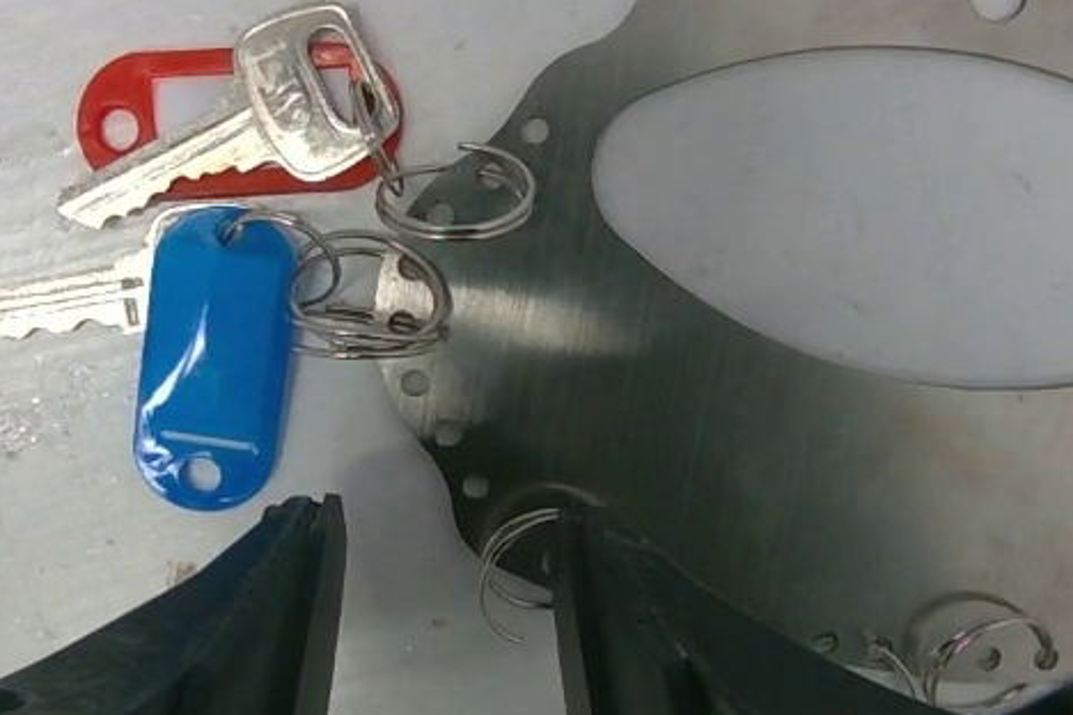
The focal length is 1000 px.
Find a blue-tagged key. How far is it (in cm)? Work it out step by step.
Position in the image: (218, 283)
Edge pixels: (201, 510), (233, 207)
Apparent size = sqrt((233 - 201)^2 + (510 - 207)^2) = 305 px
Physical size: about 4.8 cm
Distance = focal length * physical size / apparent size = 1000 * 4.8 / 305 = 15.7 cm
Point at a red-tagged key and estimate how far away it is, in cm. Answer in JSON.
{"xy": [124, 81], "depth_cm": 15.2}
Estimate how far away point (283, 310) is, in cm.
15.5
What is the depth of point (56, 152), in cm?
15.3
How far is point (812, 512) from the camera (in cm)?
16.6
